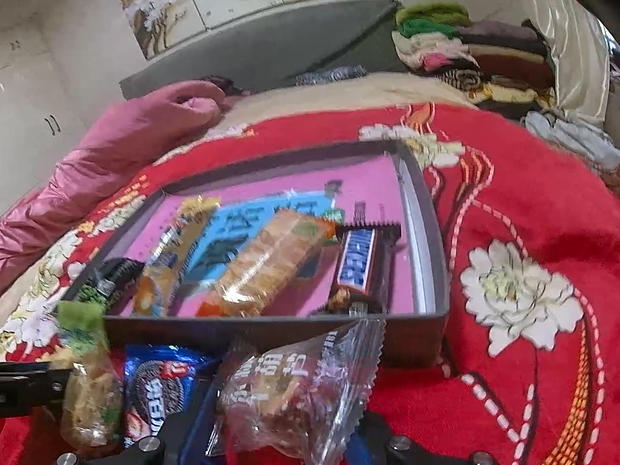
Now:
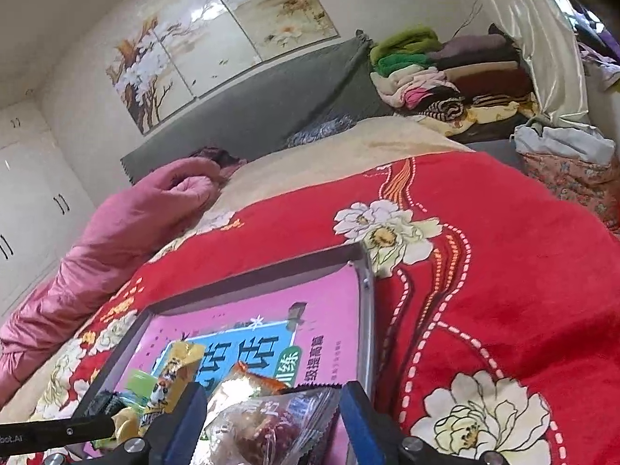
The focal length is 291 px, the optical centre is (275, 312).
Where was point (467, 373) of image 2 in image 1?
[502, 241]
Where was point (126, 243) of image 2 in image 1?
[127, 149]
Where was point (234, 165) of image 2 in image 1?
[238, 95]
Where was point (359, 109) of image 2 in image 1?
[373, 63]
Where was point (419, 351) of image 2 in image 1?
[461, 214]
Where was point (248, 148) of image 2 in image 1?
[254, 82]
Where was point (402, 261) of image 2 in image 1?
[432, 163]
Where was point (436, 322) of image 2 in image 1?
[472, 200]
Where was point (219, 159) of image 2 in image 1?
[224, 88]
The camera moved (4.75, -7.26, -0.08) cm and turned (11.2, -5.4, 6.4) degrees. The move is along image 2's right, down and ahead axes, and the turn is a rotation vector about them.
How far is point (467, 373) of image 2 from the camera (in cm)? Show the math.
In image 1: (502, 241)
Lens distortion: too large to triangulate
Estimated depth: about 14.2 cm
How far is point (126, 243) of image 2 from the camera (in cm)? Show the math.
In image 1: (127, 149)
Lens distortion: too large to triangulate
Estimated depth: about 75.8 cm
